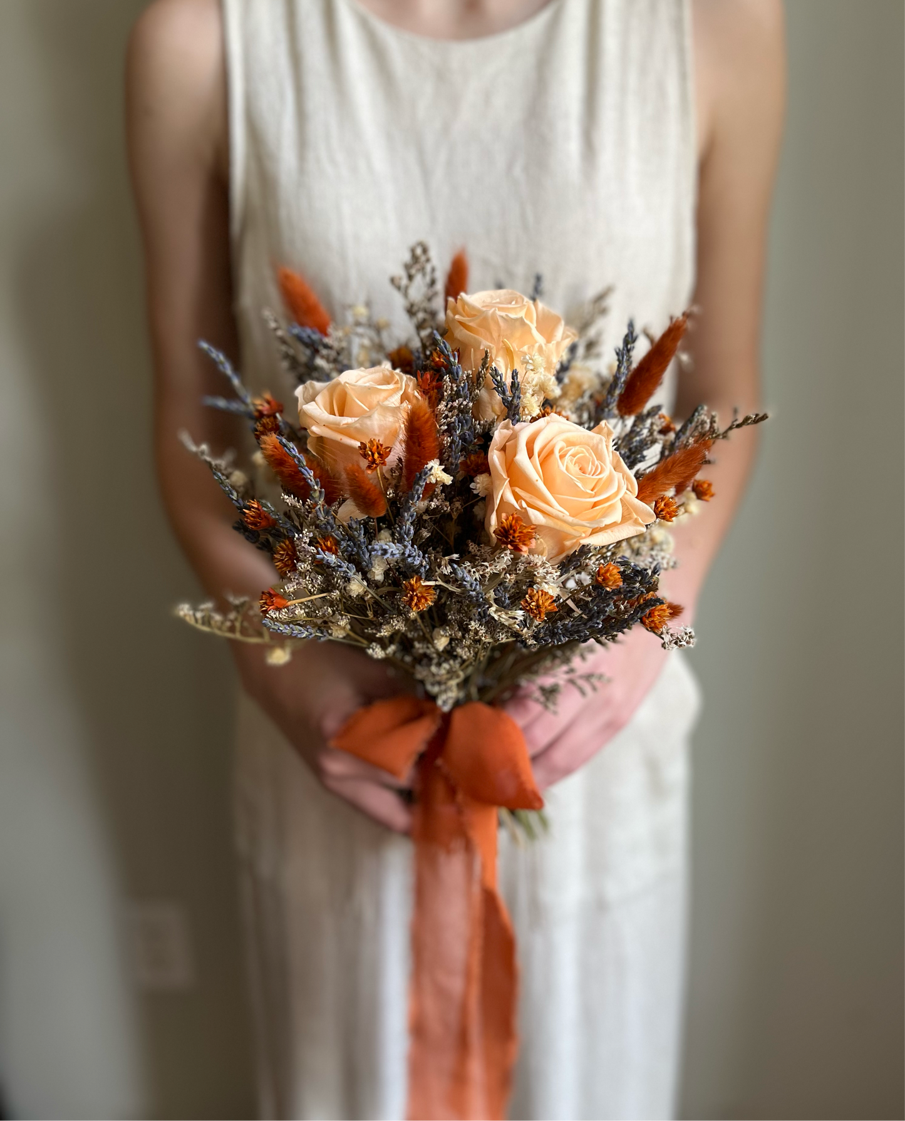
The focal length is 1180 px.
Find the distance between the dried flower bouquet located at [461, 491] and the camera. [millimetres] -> Around 518 millimetres.
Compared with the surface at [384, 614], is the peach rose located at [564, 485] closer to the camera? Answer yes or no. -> Yes.
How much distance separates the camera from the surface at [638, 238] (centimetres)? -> Around 69.1 centimetres.
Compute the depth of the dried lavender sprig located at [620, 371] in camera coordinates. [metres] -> Around 0.526 metres.
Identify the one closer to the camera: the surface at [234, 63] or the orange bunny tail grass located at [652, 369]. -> The orange bunny tail grass located at [652, 369].
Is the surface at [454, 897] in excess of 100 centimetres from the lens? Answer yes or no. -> No.
